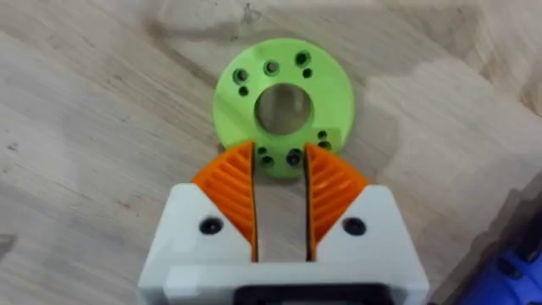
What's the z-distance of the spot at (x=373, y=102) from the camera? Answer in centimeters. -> 21.3 cm
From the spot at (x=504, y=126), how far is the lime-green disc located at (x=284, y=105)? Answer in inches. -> 6.2 in
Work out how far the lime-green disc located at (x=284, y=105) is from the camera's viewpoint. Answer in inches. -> 8.2 in
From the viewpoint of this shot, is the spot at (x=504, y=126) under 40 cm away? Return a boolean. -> true
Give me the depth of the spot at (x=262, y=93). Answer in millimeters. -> 206 mm
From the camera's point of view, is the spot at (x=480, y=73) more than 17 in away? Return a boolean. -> false
